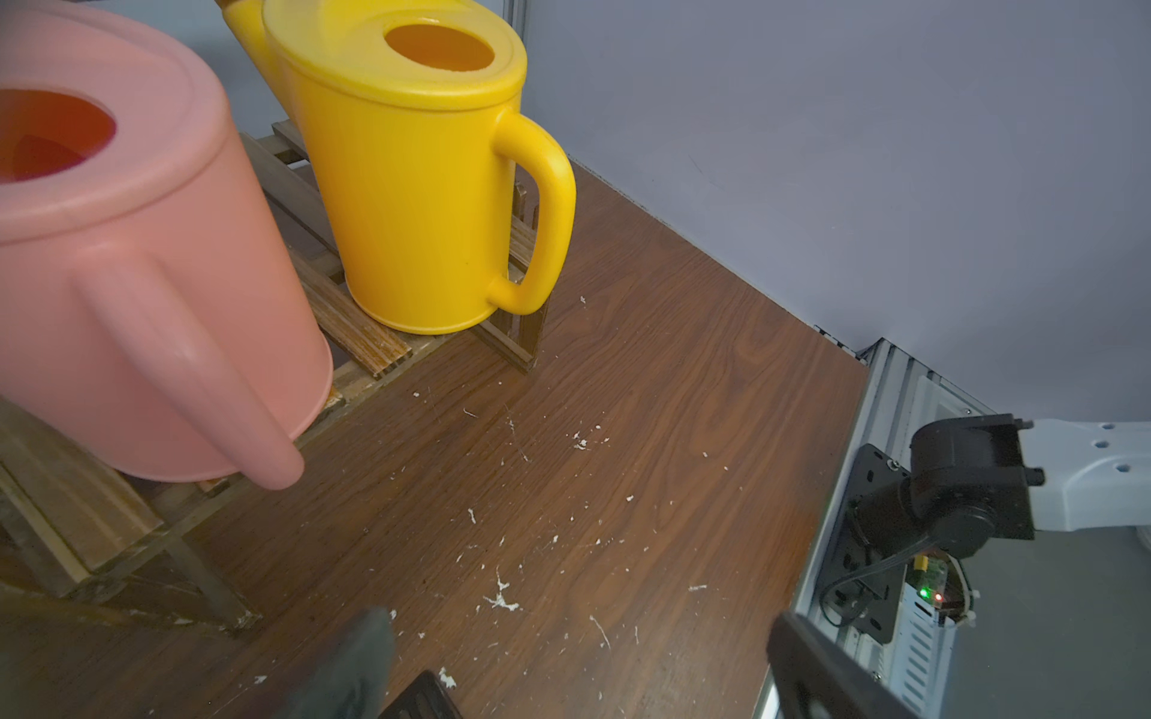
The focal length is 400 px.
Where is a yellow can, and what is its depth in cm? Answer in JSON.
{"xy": [397, 81], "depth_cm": 14.5}
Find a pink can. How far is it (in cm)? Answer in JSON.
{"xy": [165, 353], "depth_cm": 10.1}
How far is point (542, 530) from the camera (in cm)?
35.6
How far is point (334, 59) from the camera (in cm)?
14.4
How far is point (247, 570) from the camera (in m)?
0.290
